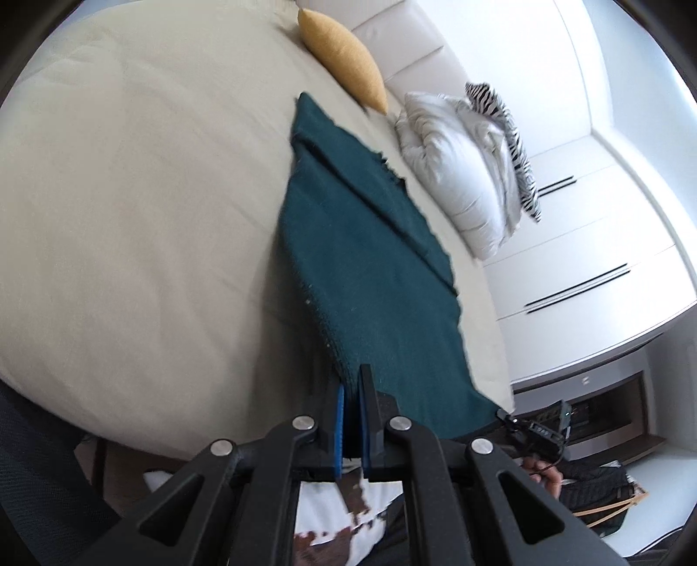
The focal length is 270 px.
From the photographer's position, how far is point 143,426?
0.09 m

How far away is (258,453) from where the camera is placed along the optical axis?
6.4 centimetres

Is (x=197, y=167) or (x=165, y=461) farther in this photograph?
(x=197, y=167)

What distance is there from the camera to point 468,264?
3.028 ft

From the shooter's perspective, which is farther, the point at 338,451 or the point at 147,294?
the point at 147,294

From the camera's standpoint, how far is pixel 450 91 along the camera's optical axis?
1291 millimetres

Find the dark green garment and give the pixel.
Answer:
[370,270]

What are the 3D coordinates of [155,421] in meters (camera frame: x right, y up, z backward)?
(-0.094, -0.060, -0.094)

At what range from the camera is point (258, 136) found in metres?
0.22

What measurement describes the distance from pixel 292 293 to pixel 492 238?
93.2 centimetres

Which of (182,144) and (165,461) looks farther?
(182,144)

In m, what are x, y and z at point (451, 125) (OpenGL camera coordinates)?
(0.334, 0.562, -0.696)

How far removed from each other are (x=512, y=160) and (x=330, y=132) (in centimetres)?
73.0

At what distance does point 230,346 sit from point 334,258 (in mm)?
132

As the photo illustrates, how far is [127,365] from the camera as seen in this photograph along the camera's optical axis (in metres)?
0.09

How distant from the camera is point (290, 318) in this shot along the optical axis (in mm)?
191

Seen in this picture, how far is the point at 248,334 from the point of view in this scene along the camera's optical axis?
0.520 feet

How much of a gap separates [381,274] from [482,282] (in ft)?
3.09

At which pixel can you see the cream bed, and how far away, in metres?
(131, 218), 0.108 metres
